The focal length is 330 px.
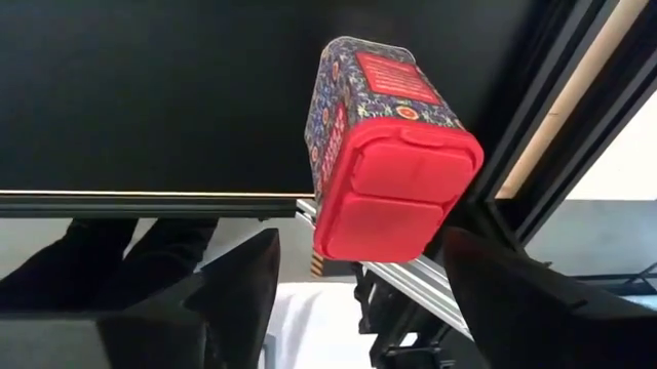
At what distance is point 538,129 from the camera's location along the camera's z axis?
0.596 feet

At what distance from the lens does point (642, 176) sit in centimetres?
24.5

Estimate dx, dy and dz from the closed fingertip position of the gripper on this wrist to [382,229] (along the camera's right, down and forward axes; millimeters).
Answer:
(7, -3, 10)

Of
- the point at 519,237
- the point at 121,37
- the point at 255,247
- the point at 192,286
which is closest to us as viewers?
the point at 192,286

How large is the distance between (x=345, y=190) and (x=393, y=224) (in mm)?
24

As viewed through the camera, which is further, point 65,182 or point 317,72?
point 65,182

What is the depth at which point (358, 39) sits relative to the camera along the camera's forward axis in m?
0.151

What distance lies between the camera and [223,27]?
0.460 feet

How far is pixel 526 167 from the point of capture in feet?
0.735

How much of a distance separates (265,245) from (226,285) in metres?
0.024

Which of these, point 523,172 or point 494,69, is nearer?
point 494,69

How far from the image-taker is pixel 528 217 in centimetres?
23.8

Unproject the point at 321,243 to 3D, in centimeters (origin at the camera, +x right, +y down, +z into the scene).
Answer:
(-0.5, 2.2, 12.4)

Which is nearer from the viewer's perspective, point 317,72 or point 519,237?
point 317,72

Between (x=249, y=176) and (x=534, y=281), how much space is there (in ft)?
0.542

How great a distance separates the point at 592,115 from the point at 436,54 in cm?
10.0

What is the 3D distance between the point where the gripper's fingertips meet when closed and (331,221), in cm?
1.5

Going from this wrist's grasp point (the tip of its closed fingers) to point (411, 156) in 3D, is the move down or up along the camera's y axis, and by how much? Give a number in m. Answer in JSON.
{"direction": "up", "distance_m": 0.027}

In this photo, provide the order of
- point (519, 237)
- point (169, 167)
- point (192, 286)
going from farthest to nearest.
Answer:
1. point (519, 237)
2. point (169, 167)
3. point (192, 286)

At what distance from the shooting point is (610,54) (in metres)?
0.169

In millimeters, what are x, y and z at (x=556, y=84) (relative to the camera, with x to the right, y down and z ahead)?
(110, -50, 163)

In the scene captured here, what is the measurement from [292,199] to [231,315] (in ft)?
0.485

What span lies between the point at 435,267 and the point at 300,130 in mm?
106

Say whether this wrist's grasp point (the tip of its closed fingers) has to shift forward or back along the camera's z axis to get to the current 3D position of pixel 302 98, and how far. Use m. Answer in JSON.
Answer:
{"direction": "forward", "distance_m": 0.060}

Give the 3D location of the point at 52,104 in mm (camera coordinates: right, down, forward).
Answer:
(-134, -38, 156)

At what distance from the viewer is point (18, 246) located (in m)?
1.519

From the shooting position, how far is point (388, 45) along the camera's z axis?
15.4 centimetres
